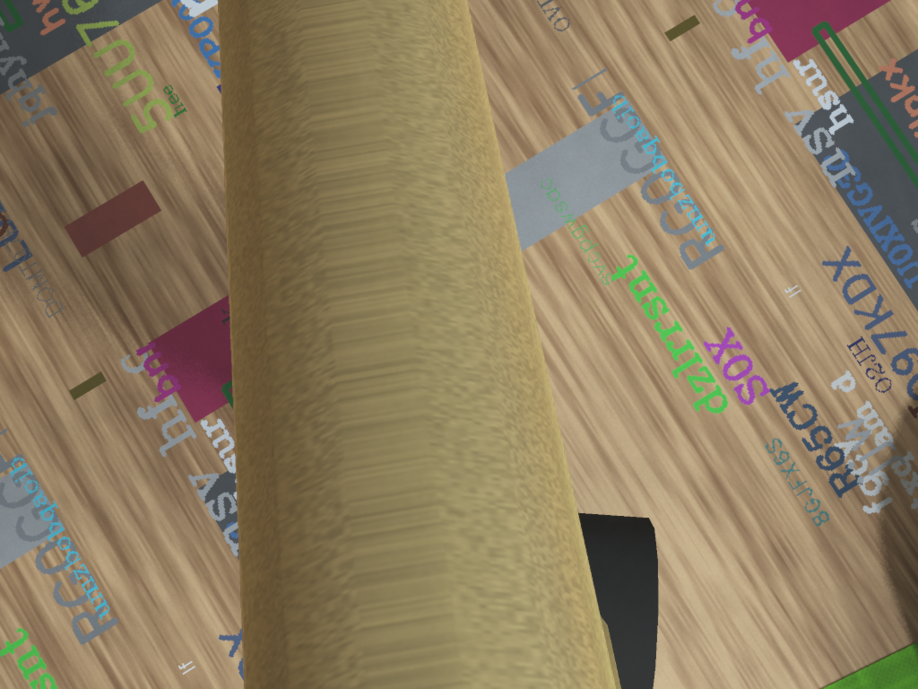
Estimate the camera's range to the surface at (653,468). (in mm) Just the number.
611
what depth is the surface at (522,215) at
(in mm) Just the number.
625
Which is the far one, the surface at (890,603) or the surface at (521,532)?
surface at (890,603)
